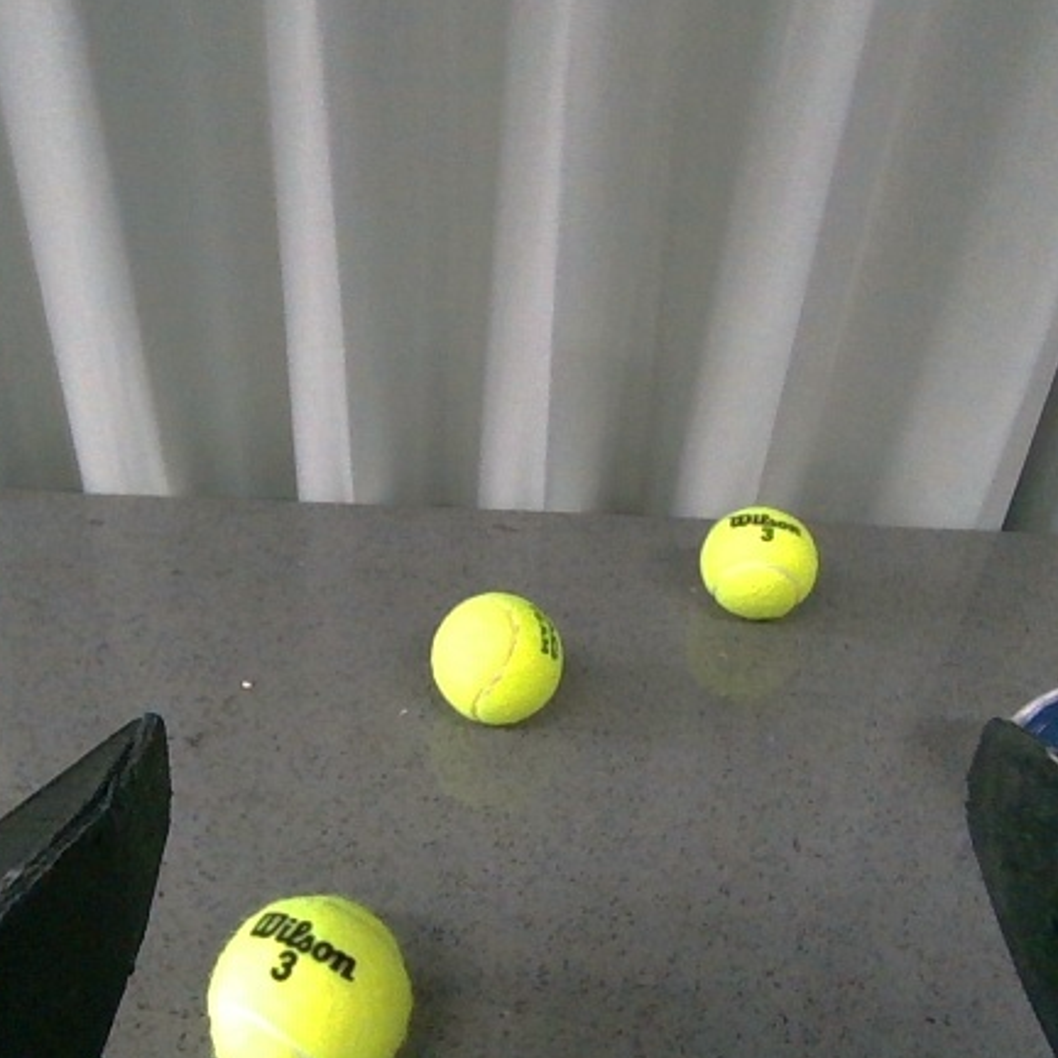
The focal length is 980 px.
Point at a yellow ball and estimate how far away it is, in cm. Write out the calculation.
Position in the image: (307, 993)
Edge pixels: (209, 1004), (410, 1004)
Apparent size = 410 - 209 = 201 px
True size ≈ 6.6 cm
Depth = focal length · true size / apparent size = 980 · 6.6 / 201 = 32.2 cm
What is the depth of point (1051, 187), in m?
0.590
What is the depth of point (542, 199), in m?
0.590
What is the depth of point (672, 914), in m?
0.413
